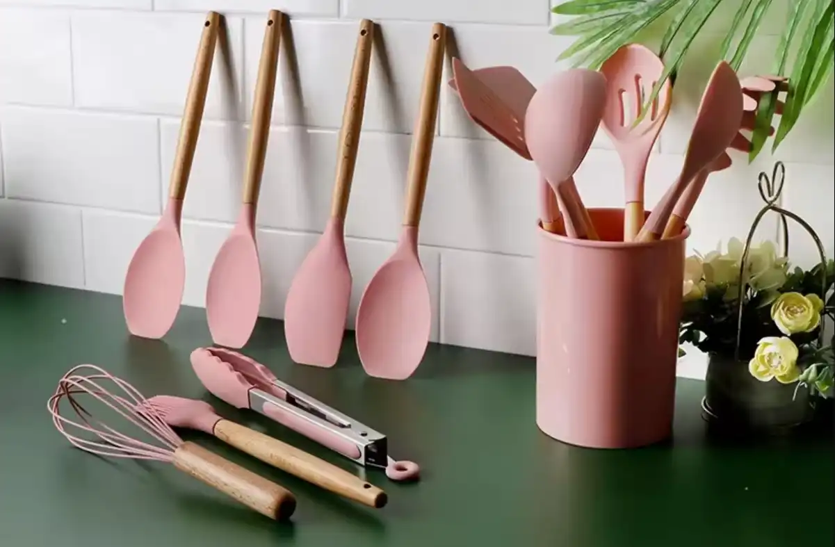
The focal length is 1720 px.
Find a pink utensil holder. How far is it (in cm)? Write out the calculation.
Pixel: (607, 336)
Edges: (605, 447), (611, 208)
Apparent span = √((611 − 605)² + (447 − 208)²) = 239 px
Real span ≈ 18.5 cm
Distance from the camera = focal length × real span ÷ apparent span = 1720 × 18.5 ÷ 239 = 133.1 cm
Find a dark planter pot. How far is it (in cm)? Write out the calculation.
Pixel: (752, 399)
Edges: (705, 382), (811, 418)
Apparent span = √((811 − 705)² + (418 − 382)²) = 112 px
Real span ≈ 9.0 cm
Distance from the camera = focal length × real span ÷ apparent span = 1720 × 9.0 ÷ 112 = 138.2 cm
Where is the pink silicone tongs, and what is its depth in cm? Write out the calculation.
Pixel: (293, 409)
Edges: (191, 354), (416, 475)
Apparent span = √((416 − 191)² + (475 − 354)²) = 255 px
Real span ≈ 20.6 cm
Distance from the camera = focal length × real span ÷ apparent span = 1720 × 20.6 ÷ 255 = 138.9 cm
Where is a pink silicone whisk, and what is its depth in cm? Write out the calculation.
Pixel: (158, 436)
Edges: (55, 390), (294, 510)
Apparent span = √((294 − 55)² + (510 − 390)²) = 267 px
Real span ≈ 21.1 cm
Distance from the camera = focal length × real span ÷ apparent span = 1720 × 21.1 ÷ 267 = 135.9 cm
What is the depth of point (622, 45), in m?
1.392
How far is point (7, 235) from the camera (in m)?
1.800
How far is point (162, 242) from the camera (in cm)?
161.7
